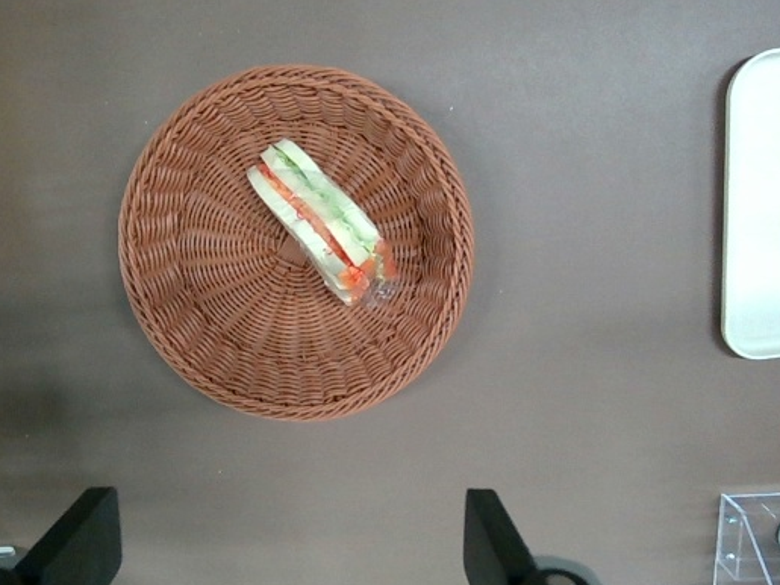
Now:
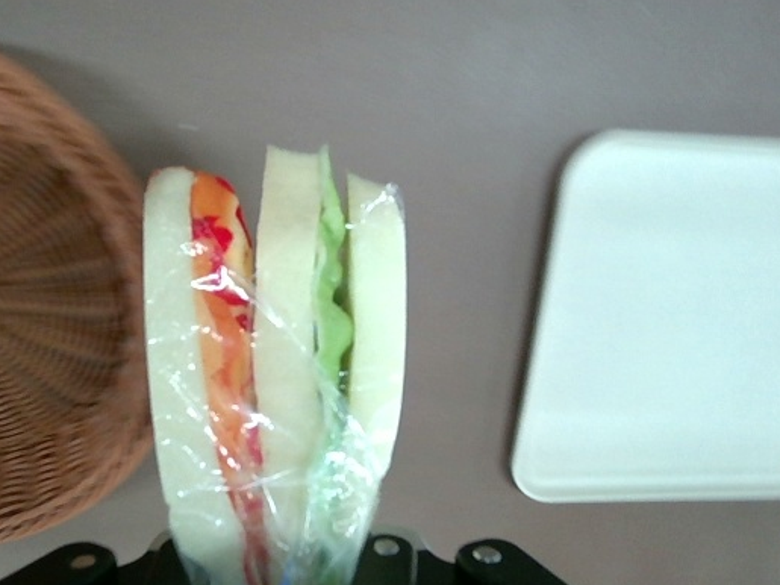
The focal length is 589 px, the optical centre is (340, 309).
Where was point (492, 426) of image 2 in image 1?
[700, 303]
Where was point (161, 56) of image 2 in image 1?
[432, 65]
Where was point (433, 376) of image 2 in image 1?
[646, 266]
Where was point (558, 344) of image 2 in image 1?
[746, 226]
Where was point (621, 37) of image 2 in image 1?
out of view
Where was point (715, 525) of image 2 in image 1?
out of view
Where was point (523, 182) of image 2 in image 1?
[696, 104]
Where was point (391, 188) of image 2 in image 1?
[596, 126]
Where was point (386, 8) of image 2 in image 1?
[579, 3]
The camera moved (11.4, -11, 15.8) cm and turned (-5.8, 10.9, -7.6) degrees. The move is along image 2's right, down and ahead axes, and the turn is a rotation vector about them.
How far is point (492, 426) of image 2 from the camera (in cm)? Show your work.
In image 1: (700, 303)
Lens distortion: small
Corrected for the turn = (700, 303) rotated by (5.8, -10.9, 7.6) degrees = (563, 283)
Parallax in y = 283 − 426 = -143 px
Pixels from centre = 283 − 309 = -26 px
Depth = (focal length × move down − pixels from centre × move ahead) / parallax = (589 × (-11) − (-26) × 15.8) / (-143) = (-6479 − (-410.8)) / (-143) = -6068.2 / (-143) = 42.4 cm
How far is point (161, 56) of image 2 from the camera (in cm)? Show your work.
In image 1: (432, 65)
Lens distortion: small
Corrected for the turn = (432, 65) rotated by (5.8, -10.9, 7.6) degrees = (357, 4)
Parallax in x = 357 − 161 = 196 px
Pixels from centre = 357 − 340 = 17 px
Depth = (focal length × move right − pixels from centre × move ahead) / parallax = (589 × 11.4 − 17 × 15.8) / 196 = (6714.6 − 268.6) / 196 = 6446 / 196 = 32.9 cm
